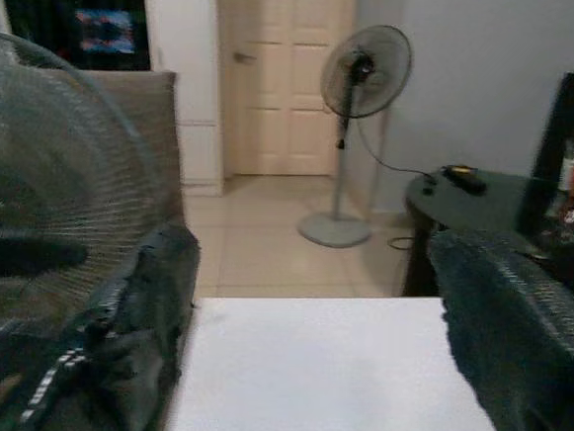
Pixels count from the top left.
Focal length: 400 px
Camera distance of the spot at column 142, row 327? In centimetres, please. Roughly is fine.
7 centimetres.

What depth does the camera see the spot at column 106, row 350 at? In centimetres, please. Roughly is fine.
6 centimetres.

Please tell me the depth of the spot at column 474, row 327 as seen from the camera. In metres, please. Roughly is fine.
0.08 metres.

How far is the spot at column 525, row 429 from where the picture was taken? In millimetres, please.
67 millimetres.

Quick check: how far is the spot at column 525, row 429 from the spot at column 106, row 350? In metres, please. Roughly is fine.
0.07 metres.

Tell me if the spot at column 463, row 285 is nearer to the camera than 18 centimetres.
Yes.

